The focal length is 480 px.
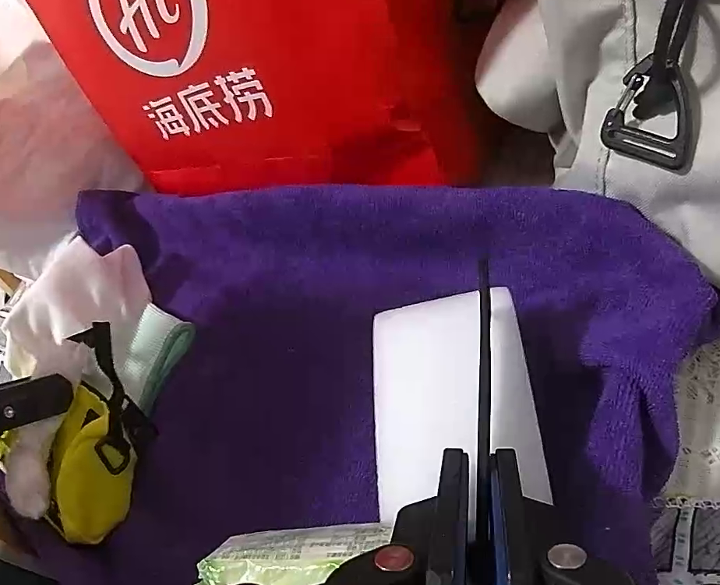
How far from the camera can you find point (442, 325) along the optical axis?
0.508 ft

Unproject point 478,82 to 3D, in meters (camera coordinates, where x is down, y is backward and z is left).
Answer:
(-0.089, -0.182, -0.045)

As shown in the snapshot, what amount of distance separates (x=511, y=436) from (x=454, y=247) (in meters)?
0.092

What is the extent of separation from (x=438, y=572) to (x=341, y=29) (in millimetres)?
174

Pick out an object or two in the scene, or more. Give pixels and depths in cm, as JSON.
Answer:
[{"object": "thin black strap", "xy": [483, 356], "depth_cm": 13.1}, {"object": "white foam block", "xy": [442, 387], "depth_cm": 14.1}]

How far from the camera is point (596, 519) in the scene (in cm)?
10.2

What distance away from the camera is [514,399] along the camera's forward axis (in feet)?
0.425

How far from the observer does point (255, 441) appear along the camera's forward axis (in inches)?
7.61

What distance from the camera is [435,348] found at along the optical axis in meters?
0.150

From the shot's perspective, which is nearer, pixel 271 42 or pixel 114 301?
pixel 271 42

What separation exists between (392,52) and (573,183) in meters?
0.086

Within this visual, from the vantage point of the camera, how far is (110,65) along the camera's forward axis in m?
0.223

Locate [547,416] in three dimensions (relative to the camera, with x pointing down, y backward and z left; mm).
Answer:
(37, -131, -55)

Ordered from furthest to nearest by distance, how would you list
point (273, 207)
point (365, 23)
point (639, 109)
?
point (273, 207) > point (365, 23) > point (639, 109)

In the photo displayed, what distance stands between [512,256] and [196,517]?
16.9 centimetres

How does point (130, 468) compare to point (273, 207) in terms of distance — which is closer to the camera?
point (130, 468)

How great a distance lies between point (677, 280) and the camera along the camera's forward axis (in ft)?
0.410

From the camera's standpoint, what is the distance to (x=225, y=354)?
0.231 m
